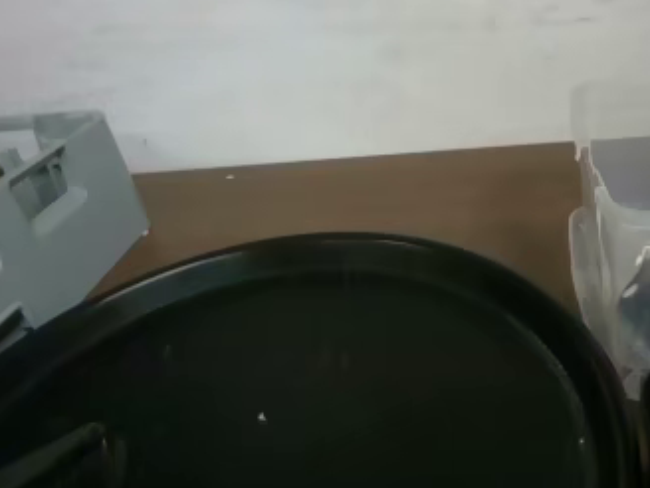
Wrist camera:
How distant is the spot at (470, 213) from the spot at (405, 246) (cm)? Answer: 9.4 centimeters.
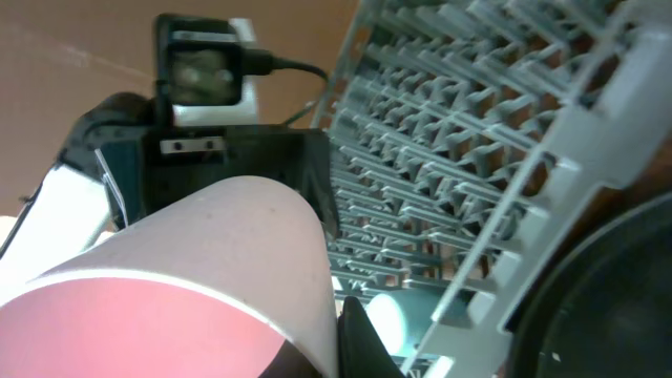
How distant is the spot at (267, 163) from the spot at (421, 45) (cm)? Answer: 42.3 centimeters.
